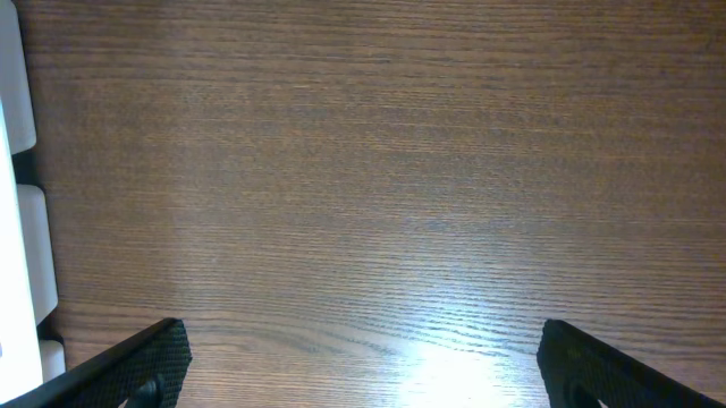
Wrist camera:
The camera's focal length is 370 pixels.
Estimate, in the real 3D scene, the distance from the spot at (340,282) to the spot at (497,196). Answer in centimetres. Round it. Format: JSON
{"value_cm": 11}

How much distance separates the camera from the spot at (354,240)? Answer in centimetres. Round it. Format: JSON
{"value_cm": 23}

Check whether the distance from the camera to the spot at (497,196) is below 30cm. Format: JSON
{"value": true}

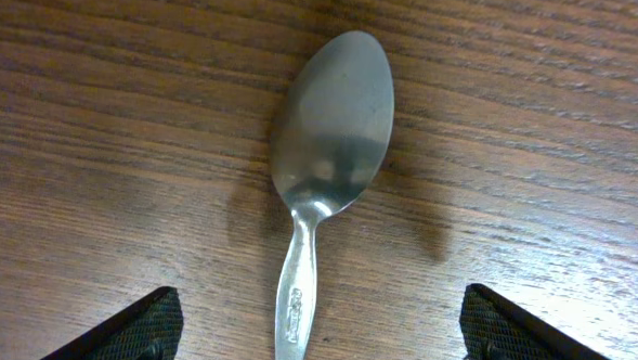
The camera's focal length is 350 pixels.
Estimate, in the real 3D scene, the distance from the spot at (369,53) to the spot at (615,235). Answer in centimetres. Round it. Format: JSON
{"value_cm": 9}

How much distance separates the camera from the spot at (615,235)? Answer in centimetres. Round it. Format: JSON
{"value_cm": 10}

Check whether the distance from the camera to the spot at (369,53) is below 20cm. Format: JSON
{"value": true}

